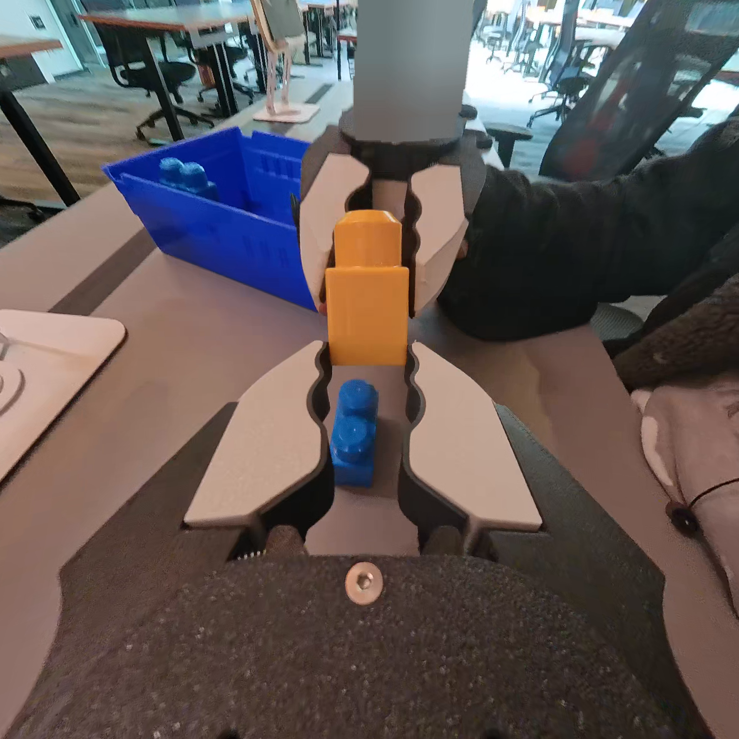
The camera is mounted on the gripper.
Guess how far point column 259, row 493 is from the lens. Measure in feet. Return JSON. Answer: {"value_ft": 0.2}
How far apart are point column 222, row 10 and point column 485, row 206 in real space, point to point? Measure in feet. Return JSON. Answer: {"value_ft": 13.9}
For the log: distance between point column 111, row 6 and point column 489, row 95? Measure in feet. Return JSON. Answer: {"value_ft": 13.7}
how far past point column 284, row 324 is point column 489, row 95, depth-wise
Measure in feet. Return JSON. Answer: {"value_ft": 12.8}
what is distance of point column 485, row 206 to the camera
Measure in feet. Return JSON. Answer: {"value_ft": 0.9}
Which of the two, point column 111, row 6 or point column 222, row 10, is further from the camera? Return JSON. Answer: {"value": "point column 222, row 10"}
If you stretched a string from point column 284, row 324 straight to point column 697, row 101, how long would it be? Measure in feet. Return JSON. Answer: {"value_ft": 16.8}
